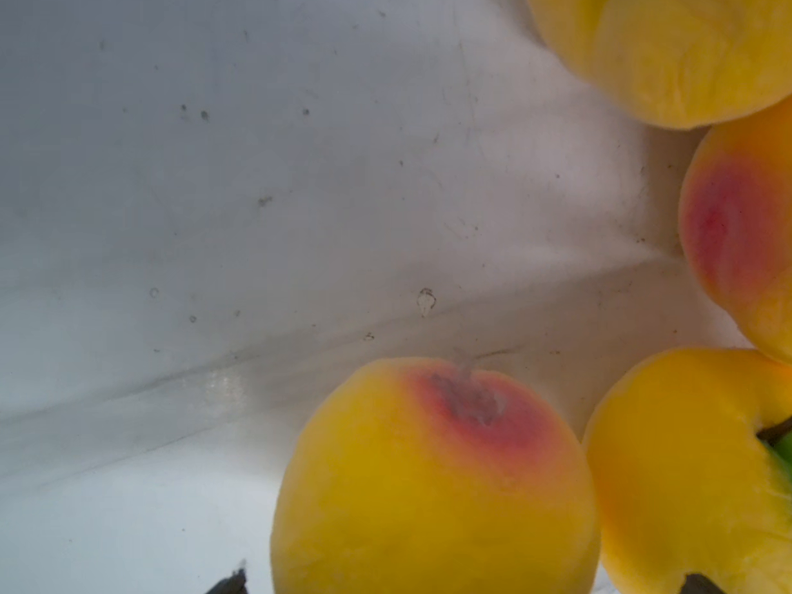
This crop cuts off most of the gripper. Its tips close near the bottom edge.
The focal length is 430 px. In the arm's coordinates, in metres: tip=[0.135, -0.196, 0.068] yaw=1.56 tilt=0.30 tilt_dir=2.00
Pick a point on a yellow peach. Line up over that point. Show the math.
Yellow peach: pixel (436, 542)
Going straight down, the gripper lands at: (449, 592)
Error right in the picture ~ -0.005 m
Error up in the picture ~ 0.024 m
Picture right, in the arm's axes = (cos(yaw), sin(yaw)) = (cos(1.56), sin(1.56)) = (0.011, 1.000)
Picture up, in the arm's axes = (-sin(yaw), cos(yaw)) = (-1.000, 0.011)
Move = error right * picture right + error up * picture up = -0.005 * (0.011, 1.000) + 0.024 * (-1.000, 0.011) = (-0.024, -0.005) m
Target = tip + move = (0.135, -0.196) + (-0.024, -0.005) = (0.111, -0.201) m
Distance to move = sqrt((-0.024)**2 + (-0.005)**2) = 0.025 m
Lined up before the move (within 0.02 m)? 0.025 >= 0.02, so no
